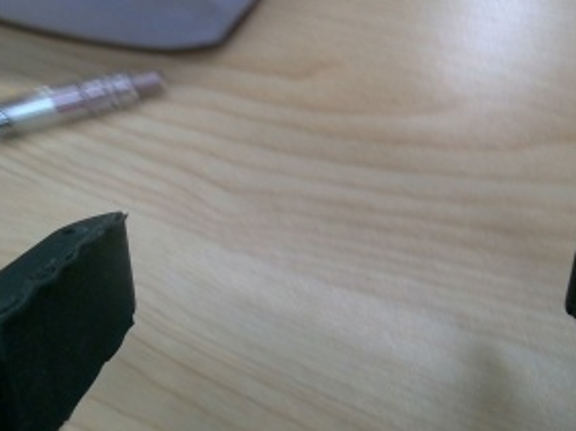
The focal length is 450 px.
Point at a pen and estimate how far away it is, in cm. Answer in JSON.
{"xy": [13, 115], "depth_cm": 15.2}
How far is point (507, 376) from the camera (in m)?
0.112
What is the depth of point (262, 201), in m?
0.140
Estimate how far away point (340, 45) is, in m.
0.179
